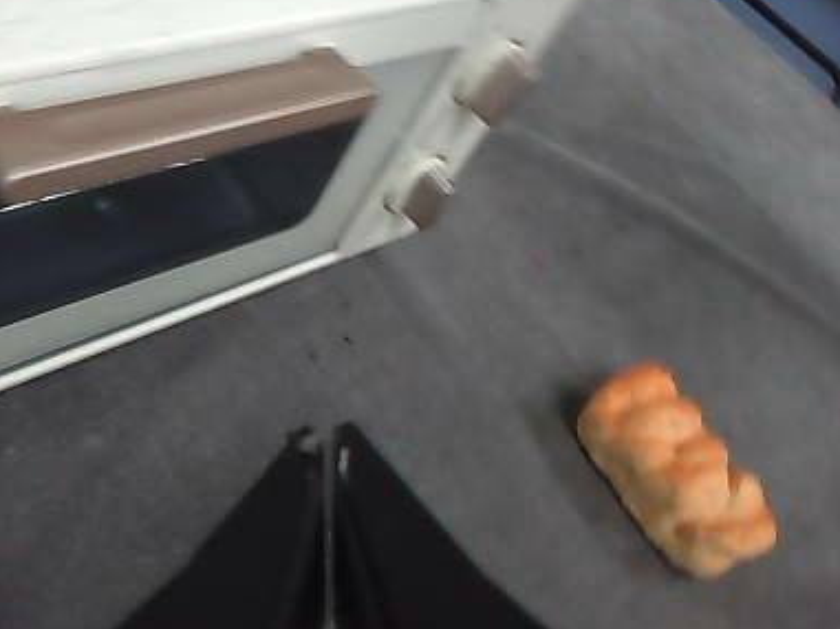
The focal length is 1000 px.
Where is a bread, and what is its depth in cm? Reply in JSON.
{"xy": [677, 471], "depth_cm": 48.2}
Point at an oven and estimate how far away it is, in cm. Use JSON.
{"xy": [47, 16], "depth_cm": 27.8}
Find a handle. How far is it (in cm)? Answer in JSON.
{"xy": [170, 120], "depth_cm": 28.4}
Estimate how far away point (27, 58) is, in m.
0.264
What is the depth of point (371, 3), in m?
0.345
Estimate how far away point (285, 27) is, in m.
0.320
